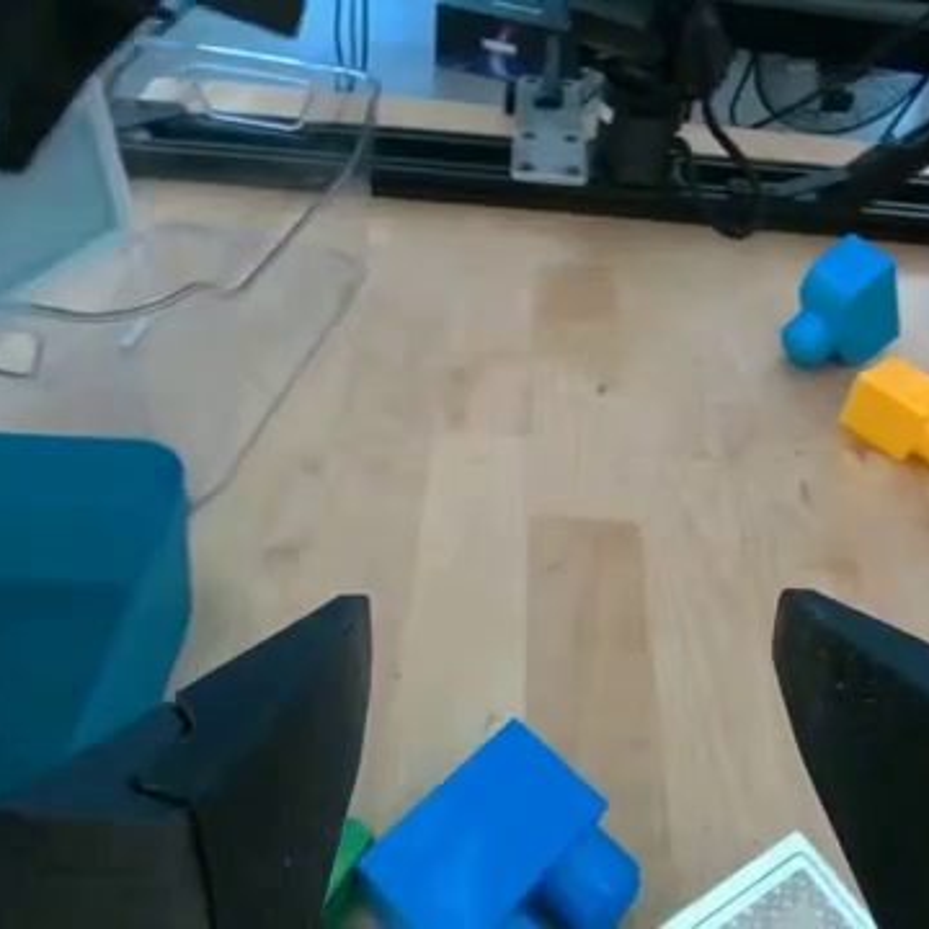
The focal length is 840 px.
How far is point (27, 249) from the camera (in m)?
0.303
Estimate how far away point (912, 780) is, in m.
0.077
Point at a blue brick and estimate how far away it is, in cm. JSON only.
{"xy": [842, 326], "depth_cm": 42.8}
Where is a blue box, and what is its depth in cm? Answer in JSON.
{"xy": [16, 527], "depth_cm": 30.5}
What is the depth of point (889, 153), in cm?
53.4
